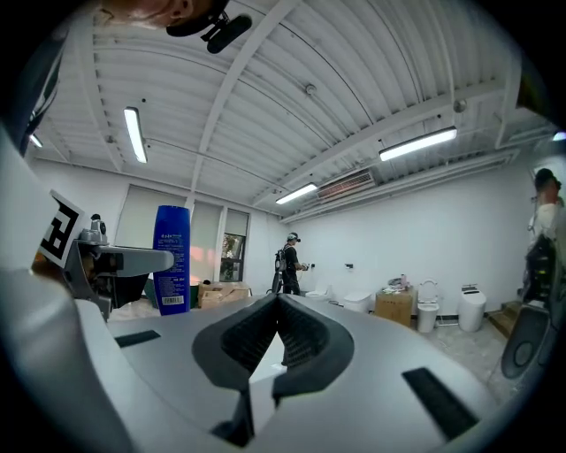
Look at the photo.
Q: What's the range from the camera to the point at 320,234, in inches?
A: 143.8
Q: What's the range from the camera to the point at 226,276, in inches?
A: 135.0
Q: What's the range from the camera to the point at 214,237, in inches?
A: 129.4
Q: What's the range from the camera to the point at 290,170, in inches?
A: 97.0
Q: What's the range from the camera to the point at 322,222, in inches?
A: 145.0
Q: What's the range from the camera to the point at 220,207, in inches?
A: 137.4
